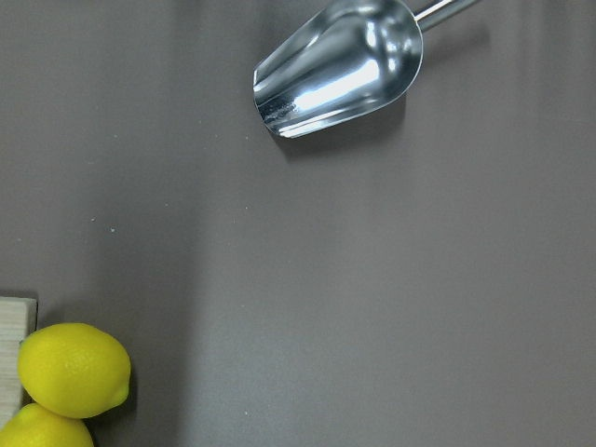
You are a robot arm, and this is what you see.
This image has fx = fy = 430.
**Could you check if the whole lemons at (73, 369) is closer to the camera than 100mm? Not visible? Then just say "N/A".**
no

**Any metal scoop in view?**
yes

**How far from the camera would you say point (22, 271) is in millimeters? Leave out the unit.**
373

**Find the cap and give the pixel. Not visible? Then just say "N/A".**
N/A

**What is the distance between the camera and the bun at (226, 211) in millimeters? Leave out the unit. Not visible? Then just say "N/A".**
N/A

